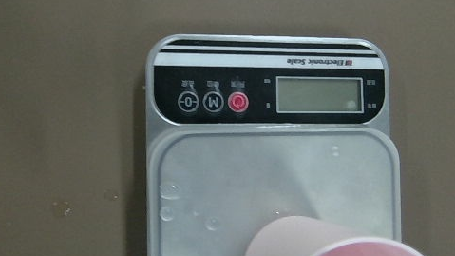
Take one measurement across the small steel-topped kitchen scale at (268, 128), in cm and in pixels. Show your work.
True span ≈ 14.3 cm
Opposite edges: (147, 183), (398, 180)
Span in pixels = √((398 - 147)² + (183 - 180)²) = 251 px
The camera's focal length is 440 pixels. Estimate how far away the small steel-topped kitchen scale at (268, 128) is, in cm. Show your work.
Distance from the camera = focal length × true span / span in pixels = 440 × 14.3 / 251 = 25.1 cm
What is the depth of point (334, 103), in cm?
26.6
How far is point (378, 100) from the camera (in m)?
0.271
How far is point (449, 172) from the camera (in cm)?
30.1
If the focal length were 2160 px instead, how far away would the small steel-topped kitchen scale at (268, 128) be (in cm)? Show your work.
Distance from the camera = focal length × true span / span in pixels = 2160 × 14.3 / 251 = 123.1 cm
